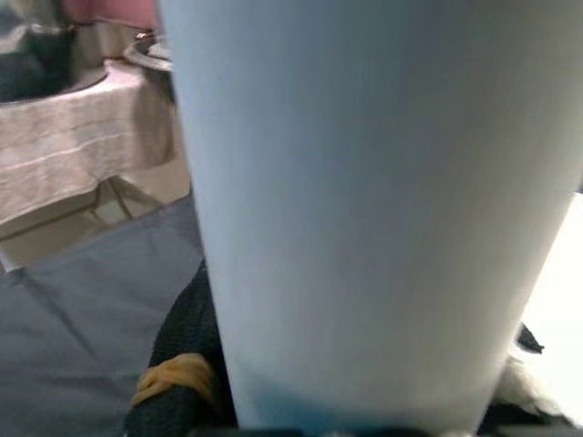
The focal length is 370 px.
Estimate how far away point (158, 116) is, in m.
0.706
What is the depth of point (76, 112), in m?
0.597
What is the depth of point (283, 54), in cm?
3.9
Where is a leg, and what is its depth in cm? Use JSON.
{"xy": [364, 209], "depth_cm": 4.4}
